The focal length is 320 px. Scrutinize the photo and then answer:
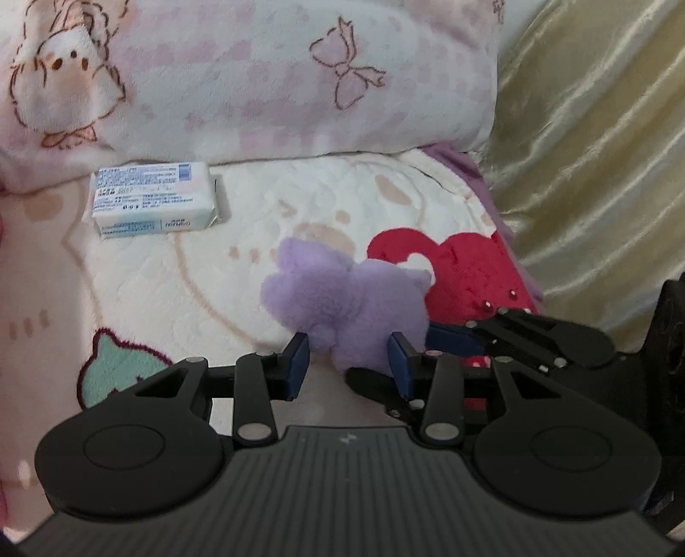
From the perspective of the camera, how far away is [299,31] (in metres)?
0.18

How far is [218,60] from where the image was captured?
168 mm

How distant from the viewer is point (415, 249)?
0.27 m

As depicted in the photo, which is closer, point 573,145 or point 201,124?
point 201,124

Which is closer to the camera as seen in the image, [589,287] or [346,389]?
[346,389]

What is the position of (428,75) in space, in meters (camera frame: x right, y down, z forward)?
(0.077, -0.174, 0.251)

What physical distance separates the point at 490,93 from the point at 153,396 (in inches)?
16.08

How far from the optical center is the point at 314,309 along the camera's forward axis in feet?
0.51

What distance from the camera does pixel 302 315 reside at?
15.5cm

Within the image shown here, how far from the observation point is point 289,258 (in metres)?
0.17

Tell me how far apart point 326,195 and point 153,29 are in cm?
18.5

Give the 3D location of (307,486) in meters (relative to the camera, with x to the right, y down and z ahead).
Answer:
(-0.007, 0.039, 0.046)

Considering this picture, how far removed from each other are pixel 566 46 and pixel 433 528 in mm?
762

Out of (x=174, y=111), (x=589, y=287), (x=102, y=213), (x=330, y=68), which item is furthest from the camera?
(x=589, y=287)

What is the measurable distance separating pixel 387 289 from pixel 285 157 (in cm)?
14.6

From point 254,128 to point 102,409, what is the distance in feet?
0.69

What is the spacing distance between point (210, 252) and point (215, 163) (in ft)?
0.24

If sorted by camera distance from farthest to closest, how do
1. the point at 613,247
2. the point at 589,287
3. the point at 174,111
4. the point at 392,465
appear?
the point at 589,287 → the point at 613,247 → the point at 174,111 → the point at 392,465

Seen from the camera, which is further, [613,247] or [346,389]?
[613,247]

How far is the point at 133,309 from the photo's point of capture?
0.15m

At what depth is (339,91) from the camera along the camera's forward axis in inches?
8.86

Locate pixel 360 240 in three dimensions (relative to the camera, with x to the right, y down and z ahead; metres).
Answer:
(0.011, -0.018, 0.245)

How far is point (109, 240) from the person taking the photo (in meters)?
0.16
